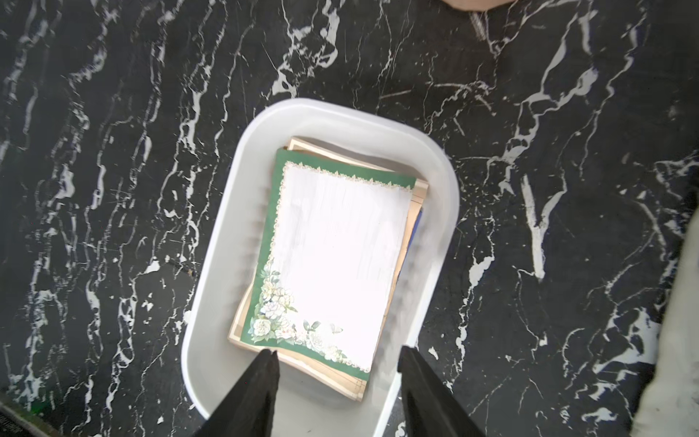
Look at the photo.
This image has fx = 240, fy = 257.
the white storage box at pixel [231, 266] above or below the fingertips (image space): Above.
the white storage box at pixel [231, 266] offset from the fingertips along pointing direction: 11 cm.
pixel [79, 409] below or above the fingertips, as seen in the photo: Below.
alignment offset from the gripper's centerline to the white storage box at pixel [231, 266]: 9 cm left; 4 cm down.
